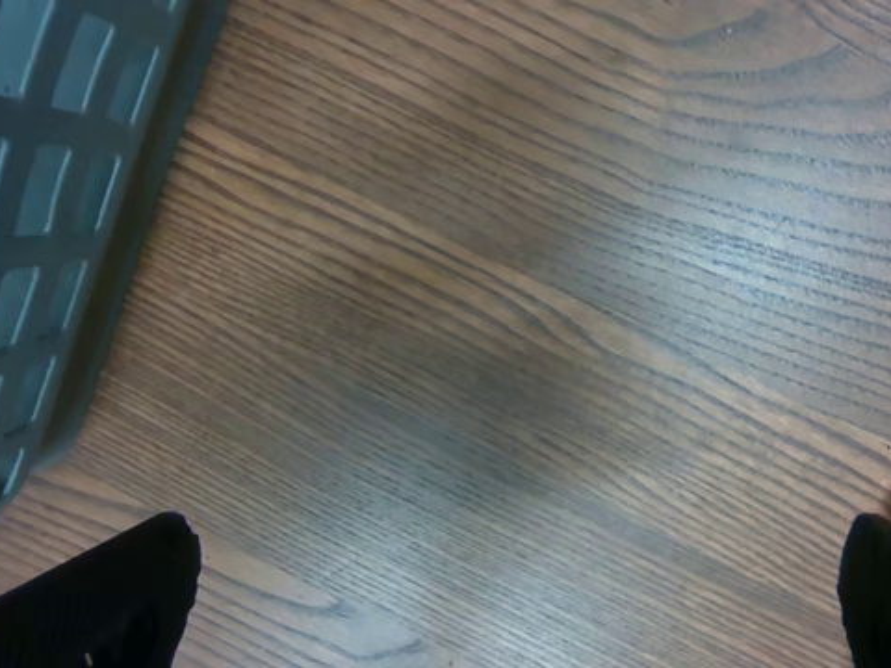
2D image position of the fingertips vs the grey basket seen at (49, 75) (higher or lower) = lower
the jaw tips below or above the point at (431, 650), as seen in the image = above
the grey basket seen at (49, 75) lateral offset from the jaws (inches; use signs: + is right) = -5
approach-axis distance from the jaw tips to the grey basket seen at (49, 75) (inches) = 4
